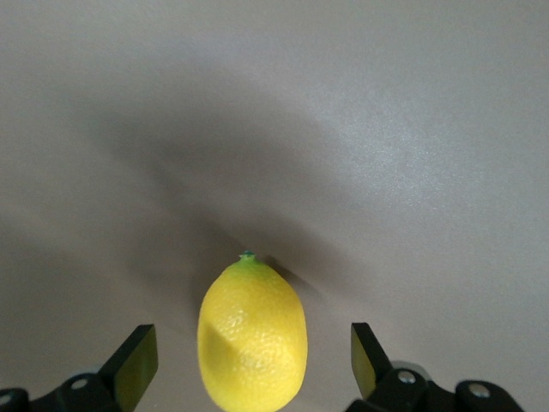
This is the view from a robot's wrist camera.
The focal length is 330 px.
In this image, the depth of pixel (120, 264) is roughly 22.2 cm.
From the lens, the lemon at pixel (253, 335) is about 15.8 cm away.
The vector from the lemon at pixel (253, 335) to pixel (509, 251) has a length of 16.1 cm.
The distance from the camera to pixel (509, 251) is 19.9 cm.
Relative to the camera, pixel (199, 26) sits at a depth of 18.8 cm.
